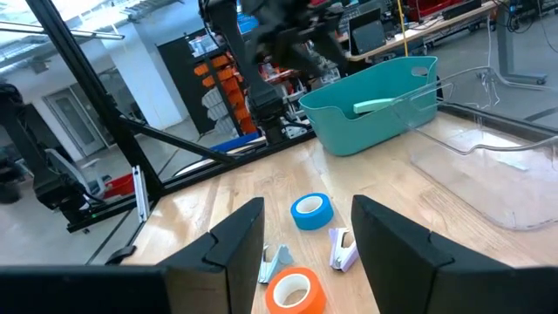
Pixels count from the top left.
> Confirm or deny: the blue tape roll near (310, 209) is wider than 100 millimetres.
no
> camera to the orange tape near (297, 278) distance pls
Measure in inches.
Around 12.6 inches.
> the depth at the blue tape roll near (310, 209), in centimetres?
Estimated at 45.4 centimetres.
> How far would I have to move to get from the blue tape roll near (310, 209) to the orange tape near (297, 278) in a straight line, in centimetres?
Roughly 14.6 centimetres in a straight line.
